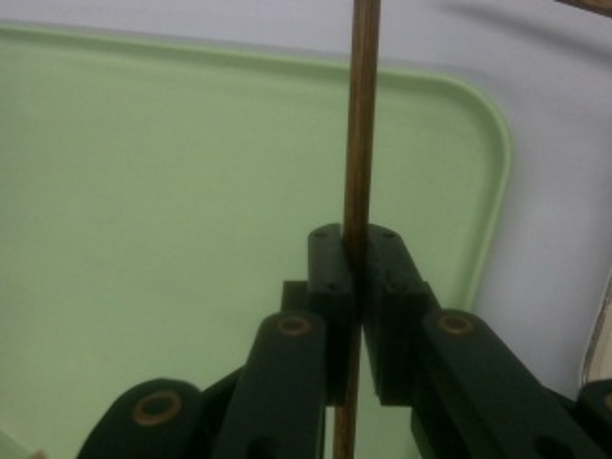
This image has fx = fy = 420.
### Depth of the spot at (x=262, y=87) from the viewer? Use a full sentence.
Measured from the camera, the spot at (x=262, y=87) is 0.204 m away.

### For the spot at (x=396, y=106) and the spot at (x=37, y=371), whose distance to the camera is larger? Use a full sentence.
Of the spot at (x=396, y=106) and the spot at (x=37, y=371), the one farther from the camera is the spot at (x=37, y=371).

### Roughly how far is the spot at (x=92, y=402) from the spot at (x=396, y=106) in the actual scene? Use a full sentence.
The distance from the spot at (x=92, y=402) to the spot at (x=396, y=106) is 0.230 m.

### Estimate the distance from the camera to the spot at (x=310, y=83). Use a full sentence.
The distance between the camera and the spot at (x=310, y=83) comes out to 0.192 m.

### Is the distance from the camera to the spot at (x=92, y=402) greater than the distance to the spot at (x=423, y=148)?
yes

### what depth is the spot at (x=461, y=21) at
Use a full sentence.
The estimated depth of the spot at (x=461, y=21) from the camera is 0.169 m.

